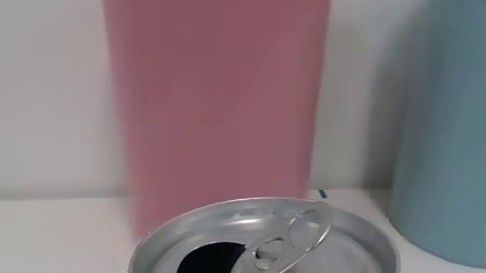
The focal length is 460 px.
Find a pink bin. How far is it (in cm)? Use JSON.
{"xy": [207, 81], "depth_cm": 27.9}
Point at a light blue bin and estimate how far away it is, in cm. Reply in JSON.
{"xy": [477, 159], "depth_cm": 35.6}
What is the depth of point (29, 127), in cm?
42.7
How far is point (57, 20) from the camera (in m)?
0.386
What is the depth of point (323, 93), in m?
0.461
